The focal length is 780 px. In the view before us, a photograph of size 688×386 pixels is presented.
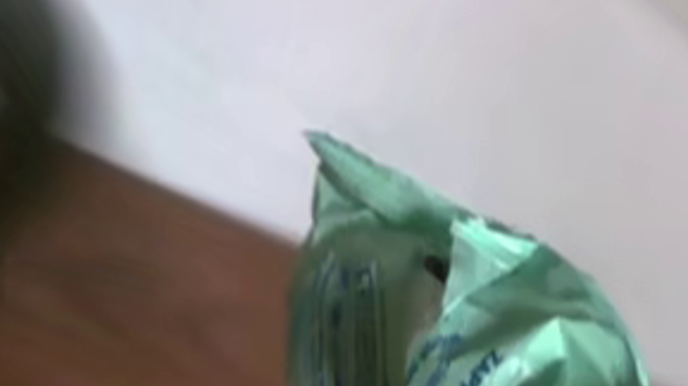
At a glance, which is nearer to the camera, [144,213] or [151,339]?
[151,339]

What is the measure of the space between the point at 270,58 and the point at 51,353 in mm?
234

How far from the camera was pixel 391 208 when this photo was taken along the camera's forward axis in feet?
0.34

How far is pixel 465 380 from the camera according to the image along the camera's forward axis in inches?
3.07

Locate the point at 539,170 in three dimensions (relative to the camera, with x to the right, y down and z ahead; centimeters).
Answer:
(14.6, -1.7, 56.7)

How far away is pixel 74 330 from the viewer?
53.7cm

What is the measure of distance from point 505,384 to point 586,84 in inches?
17.72

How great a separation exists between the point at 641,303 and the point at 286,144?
37.9cm

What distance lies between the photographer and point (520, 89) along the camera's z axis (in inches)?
19.78

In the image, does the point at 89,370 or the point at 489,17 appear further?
the point at 89,370

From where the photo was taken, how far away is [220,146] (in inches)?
22.87

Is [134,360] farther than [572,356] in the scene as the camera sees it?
Yes

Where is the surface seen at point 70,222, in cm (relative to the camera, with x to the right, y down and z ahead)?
(-18.8, 2.2, 57.6)

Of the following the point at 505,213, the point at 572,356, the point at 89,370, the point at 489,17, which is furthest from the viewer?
the point at 505,213

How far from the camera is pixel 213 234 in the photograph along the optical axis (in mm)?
635

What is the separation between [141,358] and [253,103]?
0.625 ft

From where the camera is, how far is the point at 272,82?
52.3cm

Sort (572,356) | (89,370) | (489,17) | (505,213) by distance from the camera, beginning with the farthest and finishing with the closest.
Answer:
(505,213) > (89,370) > (489,17) > (572,356)

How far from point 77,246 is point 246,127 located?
144 mm

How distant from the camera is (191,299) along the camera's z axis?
0.60 meters

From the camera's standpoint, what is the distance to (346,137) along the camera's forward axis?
1.833 ft

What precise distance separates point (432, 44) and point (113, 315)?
28.6 cm

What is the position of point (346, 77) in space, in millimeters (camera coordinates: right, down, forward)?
(3, -74, 512)
